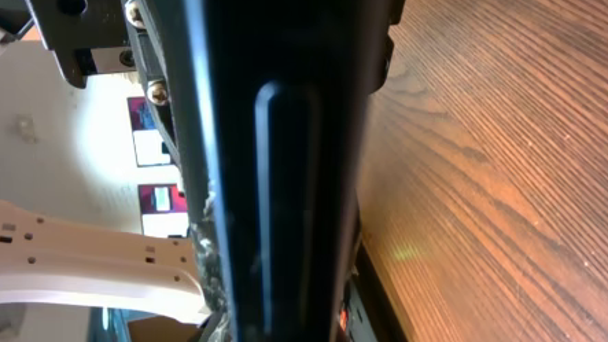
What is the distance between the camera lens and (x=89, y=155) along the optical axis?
3031 mm

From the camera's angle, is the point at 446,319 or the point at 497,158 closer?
the point at 497,158

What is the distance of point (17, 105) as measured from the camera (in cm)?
293.3

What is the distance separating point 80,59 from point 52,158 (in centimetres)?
335.2

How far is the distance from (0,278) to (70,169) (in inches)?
121.64

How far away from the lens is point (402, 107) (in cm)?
36.7

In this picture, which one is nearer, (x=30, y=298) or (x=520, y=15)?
(x=520, y=15)

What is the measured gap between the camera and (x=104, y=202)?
10.224 ft

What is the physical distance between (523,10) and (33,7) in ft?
0.735

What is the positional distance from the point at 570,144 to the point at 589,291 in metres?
0.068

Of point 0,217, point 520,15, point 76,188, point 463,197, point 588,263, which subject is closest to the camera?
point 588,263

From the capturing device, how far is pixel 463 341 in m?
0.312

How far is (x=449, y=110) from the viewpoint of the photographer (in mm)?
303

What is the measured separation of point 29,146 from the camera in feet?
9.853

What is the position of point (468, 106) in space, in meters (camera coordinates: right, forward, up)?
(0.104, 0.283, 0.041)

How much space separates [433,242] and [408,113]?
4.03 inches

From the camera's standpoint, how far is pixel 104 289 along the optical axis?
0.346m

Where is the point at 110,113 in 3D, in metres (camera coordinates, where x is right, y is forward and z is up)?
(-1.315, 2.965, 0.393)

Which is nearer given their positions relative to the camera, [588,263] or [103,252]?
[588,263]

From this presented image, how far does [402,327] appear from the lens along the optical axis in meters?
0.399

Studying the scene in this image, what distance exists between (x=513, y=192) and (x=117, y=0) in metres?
0.223

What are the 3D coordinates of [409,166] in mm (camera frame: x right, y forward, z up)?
(85, 363, 4)

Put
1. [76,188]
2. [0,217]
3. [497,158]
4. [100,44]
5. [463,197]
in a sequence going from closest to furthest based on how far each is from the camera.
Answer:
1. [100,44]
2. [497,158]
3. [463,197]
4. [0,217]
5. [76,188]
